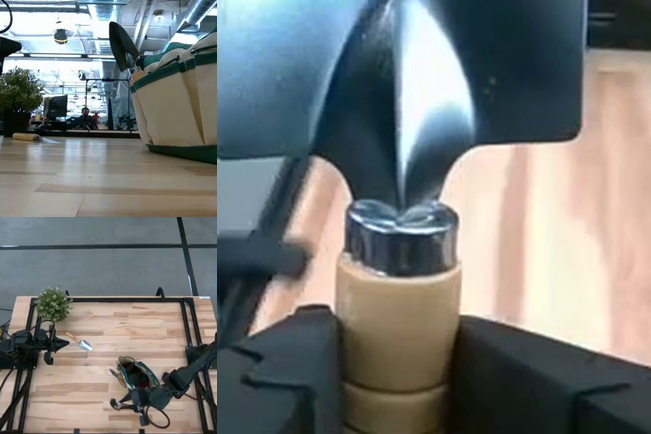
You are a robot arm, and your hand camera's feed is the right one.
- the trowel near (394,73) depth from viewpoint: 9.2 cm
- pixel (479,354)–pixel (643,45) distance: 52.6 cm
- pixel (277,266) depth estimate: 39.0 cm
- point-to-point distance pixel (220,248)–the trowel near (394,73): 33.3 cm
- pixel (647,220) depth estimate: 43.6 cm
